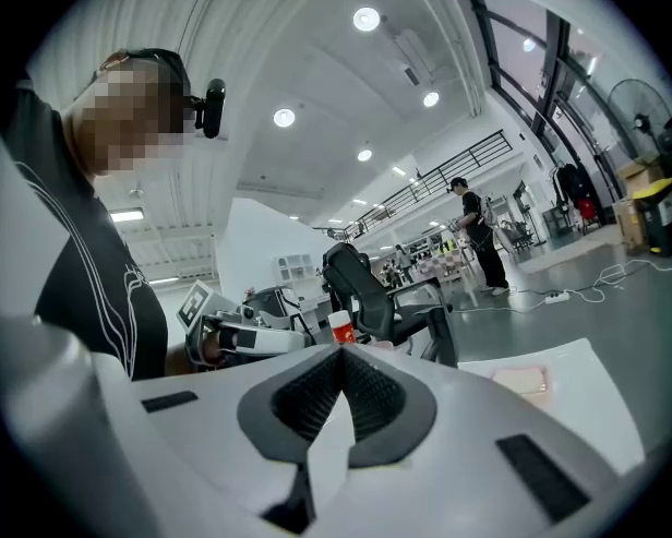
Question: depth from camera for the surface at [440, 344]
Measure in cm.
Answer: Around 27.4 cm

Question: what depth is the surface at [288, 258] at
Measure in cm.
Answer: Around 385.0 cm

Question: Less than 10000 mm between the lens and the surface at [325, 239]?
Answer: Yes

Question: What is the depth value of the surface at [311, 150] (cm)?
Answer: Around 474.1 cm

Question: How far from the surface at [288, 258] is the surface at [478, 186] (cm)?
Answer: Around 578.5 cm

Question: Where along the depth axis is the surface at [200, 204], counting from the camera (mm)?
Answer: Around 2000 mm

